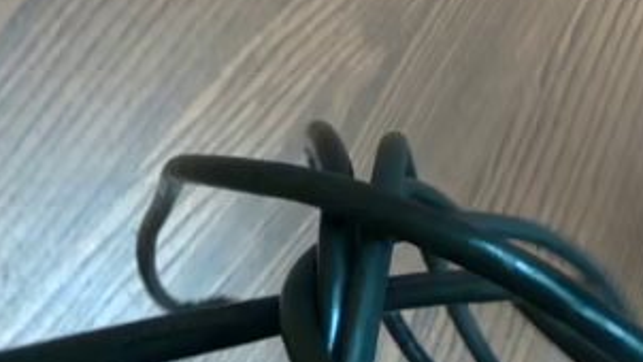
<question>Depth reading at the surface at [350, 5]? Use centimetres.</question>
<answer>44.9</answer>
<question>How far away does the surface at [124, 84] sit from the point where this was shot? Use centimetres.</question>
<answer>39.1</answer>
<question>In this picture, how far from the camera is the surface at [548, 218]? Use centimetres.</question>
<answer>43.5</answer>
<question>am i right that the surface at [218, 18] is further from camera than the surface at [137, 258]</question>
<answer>yes</answer>
